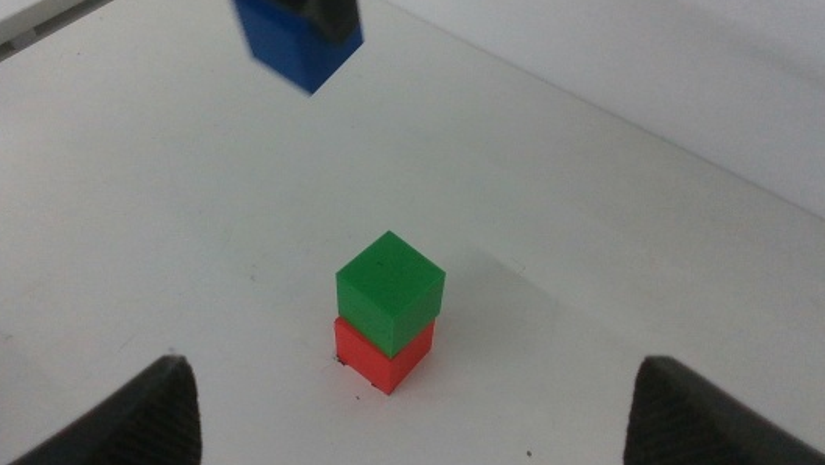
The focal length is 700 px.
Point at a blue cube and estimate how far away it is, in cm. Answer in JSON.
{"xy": [287, 44], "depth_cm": 34.7}
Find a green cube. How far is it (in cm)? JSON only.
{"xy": [392, 283], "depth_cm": 43.3}
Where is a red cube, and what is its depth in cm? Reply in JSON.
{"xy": [384, 370], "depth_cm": 47.7}
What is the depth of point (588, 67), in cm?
66.1
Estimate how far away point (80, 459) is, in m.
0.081
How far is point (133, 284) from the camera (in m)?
0.549
